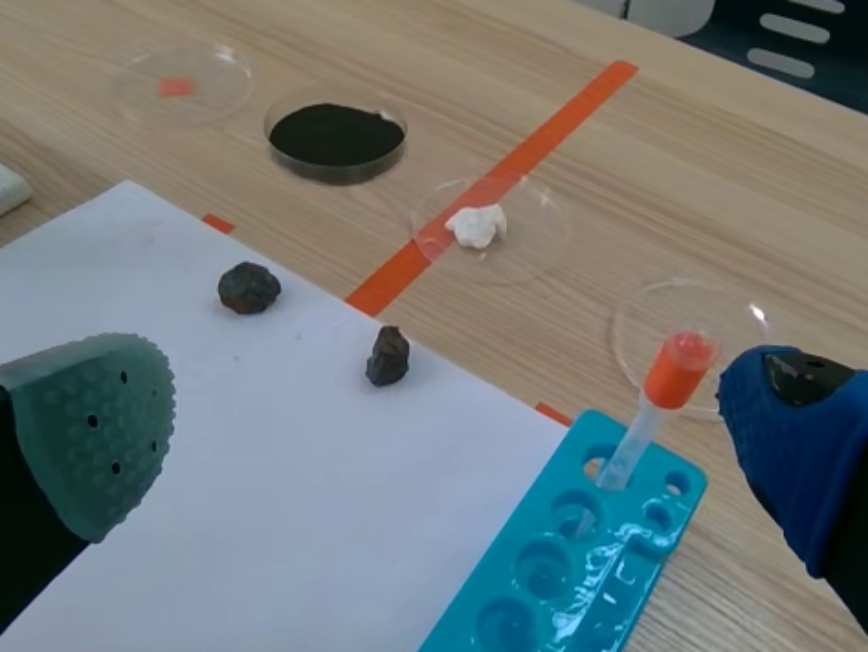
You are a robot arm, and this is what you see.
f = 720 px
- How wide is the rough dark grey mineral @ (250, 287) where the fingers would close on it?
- 2.5 cm
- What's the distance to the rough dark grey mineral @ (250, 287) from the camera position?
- 34.8 cm
